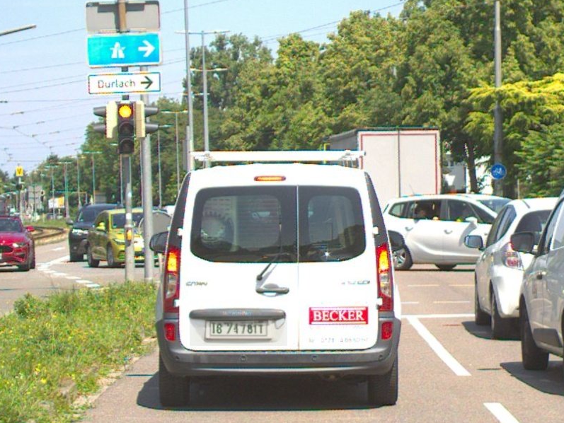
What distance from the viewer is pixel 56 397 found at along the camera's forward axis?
15.6 meters

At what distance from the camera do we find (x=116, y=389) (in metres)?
18.8

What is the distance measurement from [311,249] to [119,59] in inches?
876

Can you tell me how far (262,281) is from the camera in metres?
17.2

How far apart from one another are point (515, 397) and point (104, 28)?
70.9ft

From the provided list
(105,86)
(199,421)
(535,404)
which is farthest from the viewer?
(105,86)

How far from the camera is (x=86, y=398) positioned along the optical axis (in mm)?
17242

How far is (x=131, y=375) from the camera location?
20531 mm

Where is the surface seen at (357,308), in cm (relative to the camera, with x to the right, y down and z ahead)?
(54, 69, 1717)

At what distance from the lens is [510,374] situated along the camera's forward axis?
68.1ft

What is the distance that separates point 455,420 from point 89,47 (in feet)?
76.5

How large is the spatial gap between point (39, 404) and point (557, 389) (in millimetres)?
5386

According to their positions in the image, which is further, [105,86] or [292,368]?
[105,86]

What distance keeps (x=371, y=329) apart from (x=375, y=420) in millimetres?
858

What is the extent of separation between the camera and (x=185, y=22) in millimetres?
39028

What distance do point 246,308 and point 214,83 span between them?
2240 centimetres

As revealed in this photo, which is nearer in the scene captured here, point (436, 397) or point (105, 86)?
point (436, 397)

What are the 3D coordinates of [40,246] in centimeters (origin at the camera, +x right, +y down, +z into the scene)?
(-595, 85, 5995)

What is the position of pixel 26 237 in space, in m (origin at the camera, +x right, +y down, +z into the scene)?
(-6.31, 0.63, 59.91)

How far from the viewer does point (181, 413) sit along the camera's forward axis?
17194mm

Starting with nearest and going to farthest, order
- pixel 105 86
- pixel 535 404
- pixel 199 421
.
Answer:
pixel 199 421 < pixel 535 404 < pixel 105 86

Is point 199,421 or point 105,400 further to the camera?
point 105,400

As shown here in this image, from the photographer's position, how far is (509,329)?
90.5 ft
